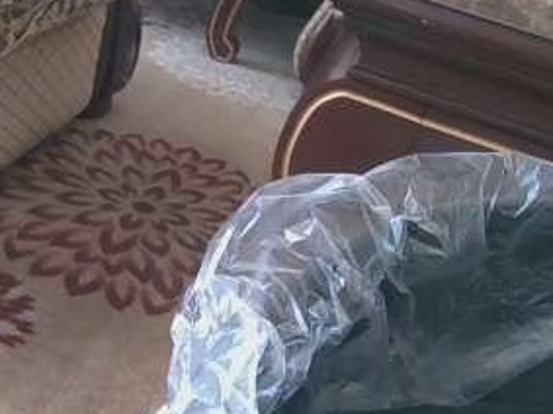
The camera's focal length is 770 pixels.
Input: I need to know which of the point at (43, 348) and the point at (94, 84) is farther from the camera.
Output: The point at (94, 84)
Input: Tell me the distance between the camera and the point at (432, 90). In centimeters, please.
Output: 74.0 cm
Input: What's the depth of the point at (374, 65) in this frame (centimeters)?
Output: 74.3 cm
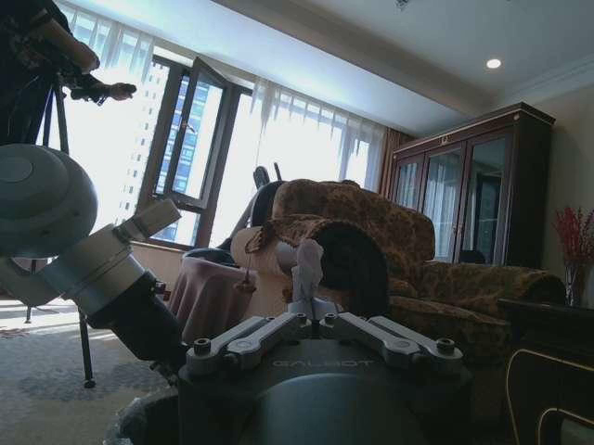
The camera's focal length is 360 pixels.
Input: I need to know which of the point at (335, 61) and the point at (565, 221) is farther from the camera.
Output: The point at (335, 61)
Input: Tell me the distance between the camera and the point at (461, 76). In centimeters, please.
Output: 332.7 cm
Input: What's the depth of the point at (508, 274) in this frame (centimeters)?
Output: 152.6 cm
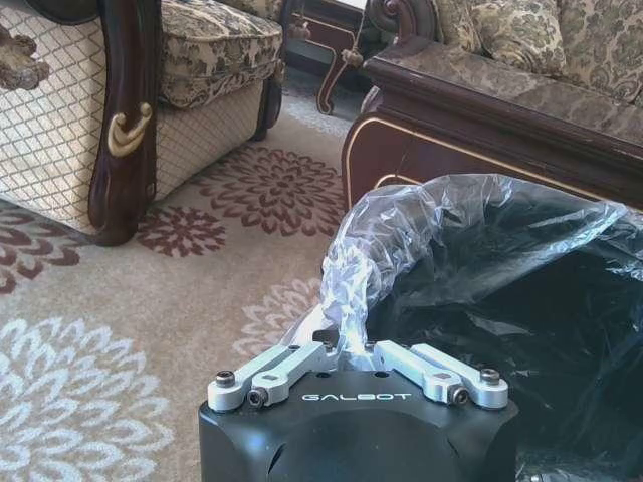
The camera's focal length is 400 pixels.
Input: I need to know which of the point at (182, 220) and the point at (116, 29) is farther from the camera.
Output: The point at (182, 220)
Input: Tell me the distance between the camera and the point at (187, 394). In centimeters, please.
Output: 65.1 cm
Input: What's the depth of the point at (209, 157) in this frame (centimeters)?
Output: 117.7 cm
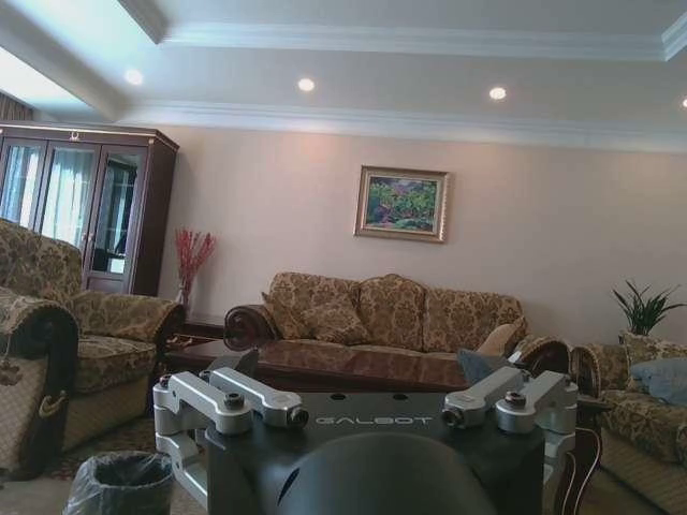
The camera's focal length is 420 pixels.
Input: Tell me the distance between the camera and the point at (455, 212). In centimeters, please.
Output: 372.9 cm
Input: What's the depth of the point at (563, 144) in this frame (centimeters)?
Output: 368.3 cm
